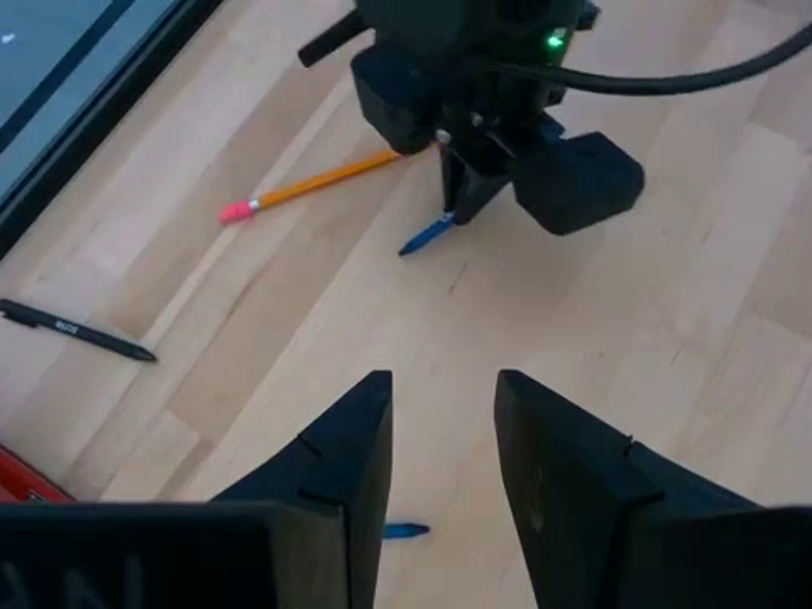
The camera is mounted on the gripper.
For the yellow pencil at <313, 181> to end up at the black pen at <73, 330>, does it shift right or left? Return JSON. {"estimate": "left"}
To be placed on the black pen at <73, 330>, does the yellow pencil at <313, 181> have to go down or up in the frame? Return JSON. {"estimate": "down"}
